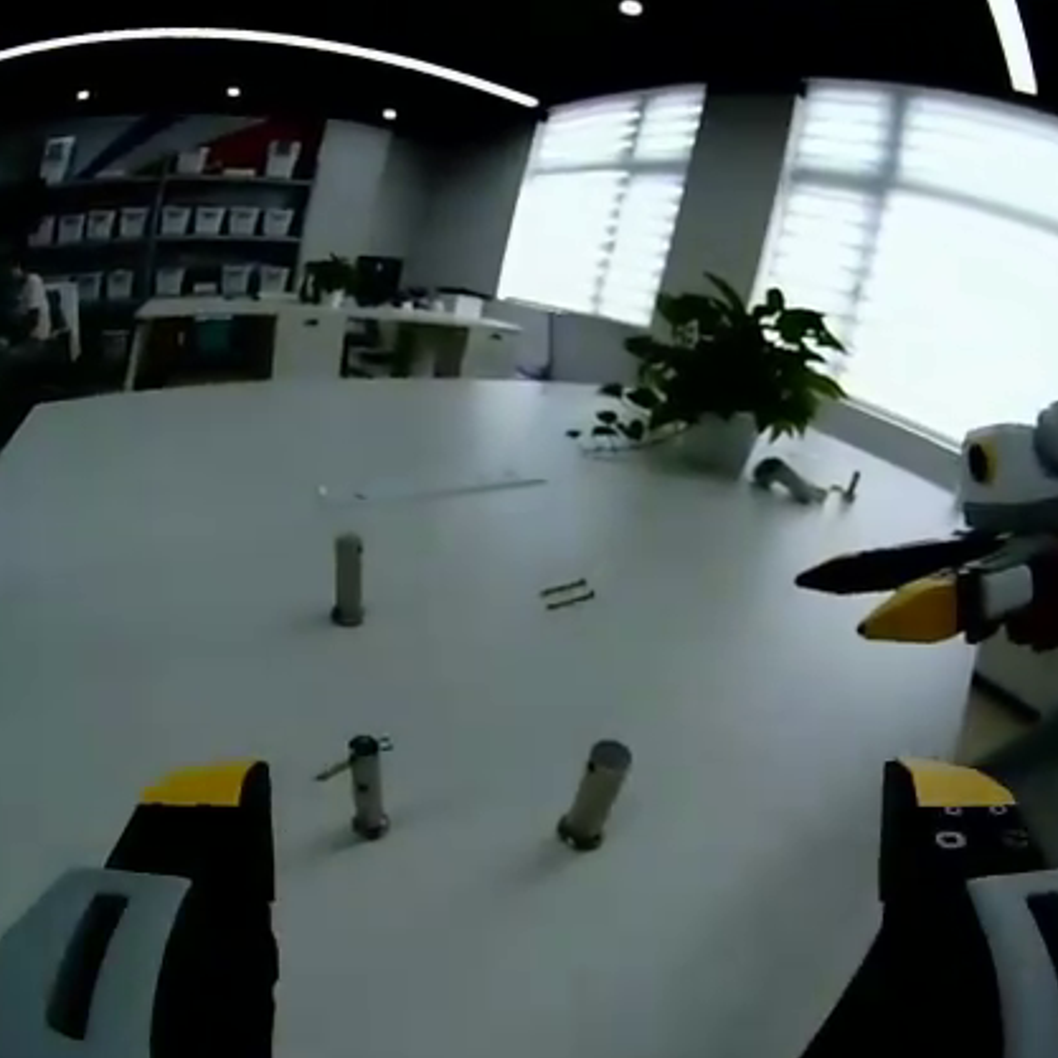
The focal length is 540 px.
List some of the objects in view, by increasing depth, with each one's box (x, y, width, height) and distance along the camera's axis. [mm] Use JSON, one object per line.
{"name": "metal cylinder", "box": [350, 736, 41, 104], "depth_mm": 212}
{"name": "metal cylinder", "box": [558, 741, 74, 109], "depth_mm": 218}
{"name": "metal cylinder", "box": [332, 533, 33, 94], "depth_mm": 335}
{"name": "green potted plant", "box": [589, 274, 256, 200], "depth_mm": 882}
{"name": "white desk", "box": [124, 294, 396, 97], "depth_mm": 2473}
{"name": "white storage bin", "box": [195, 206, 31, 30], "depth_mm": 3231}
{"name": "white storage bin", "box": [266, 140, 36, 38], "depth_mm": 3332}
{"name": "white window blind", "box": [500, 86, 203, 239], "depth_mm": 3341}
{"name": "white storage bin", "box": [221, 264, 33, 33], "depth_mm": 3632}
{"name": "white storage bin", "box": [259, 266, 30, 28], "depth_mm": 3866}

